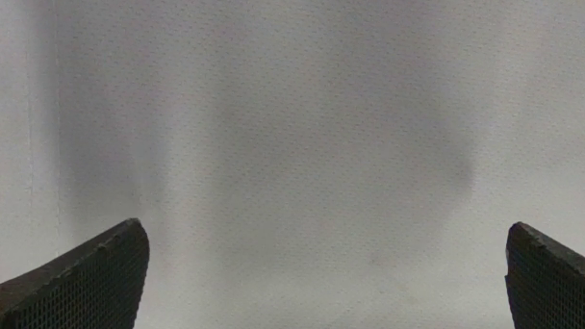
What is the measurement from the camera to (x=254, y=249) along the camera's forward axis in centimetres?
17.1

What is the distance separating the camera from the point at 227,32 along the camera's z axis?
141 mm

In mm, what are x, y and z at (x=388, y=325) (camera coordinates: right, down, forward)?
(29, 49, 188)

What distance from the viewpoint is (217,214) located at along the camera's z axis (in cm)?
16.4

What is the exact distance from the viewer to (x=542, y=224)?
173 mm

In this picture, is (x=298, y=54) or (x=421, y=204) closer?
(x=298, y=54)

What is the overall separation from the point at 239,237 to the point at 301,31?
0.193 feet

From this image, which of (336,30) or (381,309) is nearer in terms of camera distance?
(336,30)

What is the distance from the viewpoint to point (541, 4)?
0.14m

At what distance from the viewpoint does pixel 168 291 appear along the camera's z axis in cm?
17.6

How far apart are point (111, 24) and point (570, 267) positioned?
106mm

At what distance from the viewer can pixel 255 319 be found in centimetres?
18.3

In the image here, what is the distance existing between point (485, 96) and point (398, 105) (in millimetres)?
22

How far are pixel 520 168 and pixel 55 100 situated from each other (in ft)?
0.39

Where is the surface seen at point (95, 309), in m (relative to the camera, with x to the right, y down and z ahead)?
(-0.037, 0.027, 0.119)

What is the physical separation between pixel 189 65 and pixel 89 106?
2.5 centimetres

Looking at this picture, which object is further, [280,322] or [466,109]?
[280,322]

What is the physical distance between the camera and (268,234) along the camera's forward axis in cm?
16.8

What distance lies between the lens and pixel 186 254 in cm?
17.0

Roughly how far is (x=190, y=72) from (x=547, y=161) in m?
0.10

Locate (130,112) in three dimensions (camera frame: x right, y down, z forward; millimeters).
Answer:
(-38, -12, 149)
